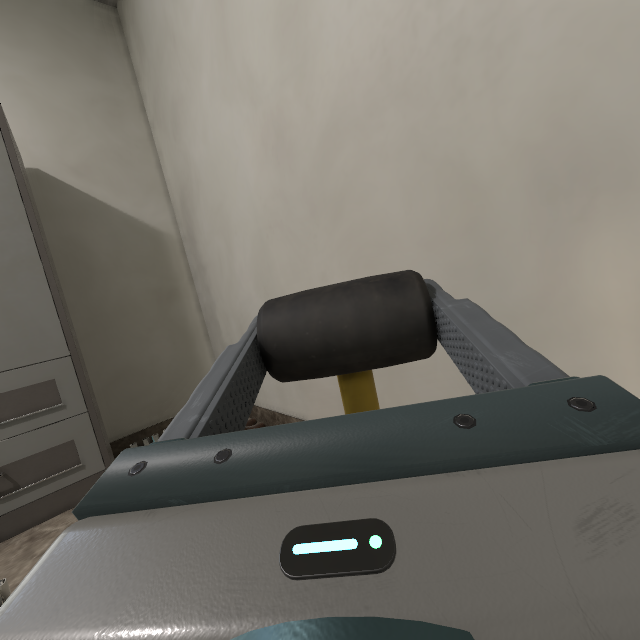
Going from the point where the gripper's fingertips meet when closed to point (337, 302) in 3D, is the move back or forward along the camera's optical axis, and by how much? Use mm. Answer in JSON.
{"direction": "back", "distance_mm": 40}

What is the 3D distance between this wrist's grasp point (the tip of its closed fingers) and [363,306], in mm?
45

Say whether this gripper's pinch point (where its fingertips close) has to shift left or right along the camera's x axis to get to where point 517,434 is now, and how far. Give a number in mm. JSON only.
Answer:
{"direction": "right", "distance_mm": 24}

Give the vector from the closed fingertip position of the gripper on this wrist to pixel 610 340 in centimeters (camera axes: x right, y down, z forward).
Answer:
(47.8, 4.0, 29.8)

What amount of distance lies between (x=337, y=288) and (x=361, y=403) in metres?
0.074

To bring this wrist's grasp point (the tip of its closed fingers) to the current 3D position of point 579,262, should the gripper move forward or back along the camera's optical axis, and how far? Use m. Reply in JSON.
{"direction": "forward", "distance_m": 0.306}

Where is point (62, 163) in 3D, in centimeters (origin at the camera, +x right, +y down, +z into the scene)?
(-159.5, -96.9, 184.2)

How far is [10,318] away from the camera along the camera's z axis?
4.212 ft

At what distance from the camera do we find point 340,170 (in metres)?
0.877

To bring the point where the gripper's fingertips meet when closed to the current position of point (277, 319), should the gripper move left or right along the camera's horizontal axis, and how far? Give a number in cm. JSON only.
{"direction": "left", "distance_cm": 4.1}

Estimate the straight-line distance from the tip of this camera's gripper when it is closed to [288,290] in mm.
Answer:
1059

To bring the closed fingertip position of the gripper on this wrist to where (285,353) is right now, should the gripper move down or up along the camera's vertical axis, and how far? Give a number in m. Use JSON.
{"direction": "down", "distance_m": 0.024}

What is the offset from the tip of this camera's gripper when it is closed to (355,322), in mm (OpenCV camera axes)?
(3, 6, -46)

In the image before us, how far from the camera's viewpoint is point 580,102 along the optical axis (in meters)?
0.467

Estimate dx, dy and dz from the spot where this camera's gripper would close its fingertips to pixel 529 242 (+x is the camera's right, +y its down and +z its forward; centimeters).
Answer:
(37.9, -14.1, 35.4)

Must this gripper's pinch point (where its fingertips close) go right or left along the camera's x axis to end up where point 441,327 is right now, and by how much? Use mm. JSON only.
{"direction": "right", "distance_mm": 47}

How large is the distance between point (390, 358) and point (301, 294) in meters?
0.065

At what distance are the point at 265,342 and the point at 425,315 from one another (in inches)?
3.52

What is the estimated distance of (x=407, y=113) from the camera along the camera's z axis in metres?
0.683

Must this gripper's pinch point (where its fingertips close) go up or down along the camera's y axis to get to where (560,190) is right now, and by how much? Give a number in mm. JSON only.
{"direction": "up", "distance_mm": 217}
